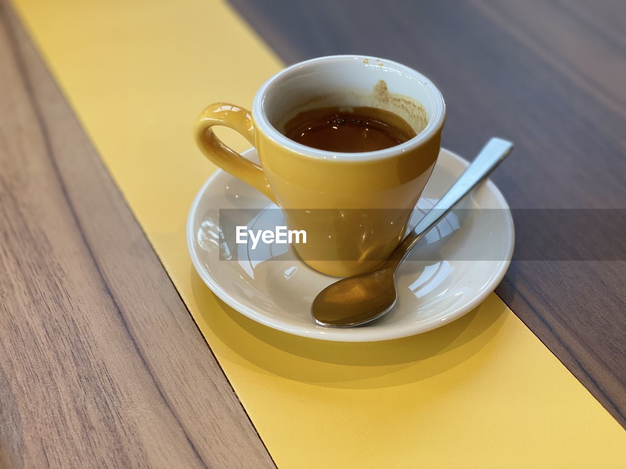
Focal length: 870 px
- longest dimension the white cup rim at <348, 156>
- Approx. 6.3 cm
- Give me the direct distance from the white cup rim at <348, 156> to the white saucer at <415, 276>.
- Approx. 5.9 cm
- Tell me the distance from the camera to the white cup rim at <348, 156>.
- Approx. 27.6 cm
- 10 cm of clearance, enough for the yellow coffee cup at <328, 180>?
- Yes
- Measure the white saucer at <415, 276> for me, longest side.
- Approx. 11.3 cm
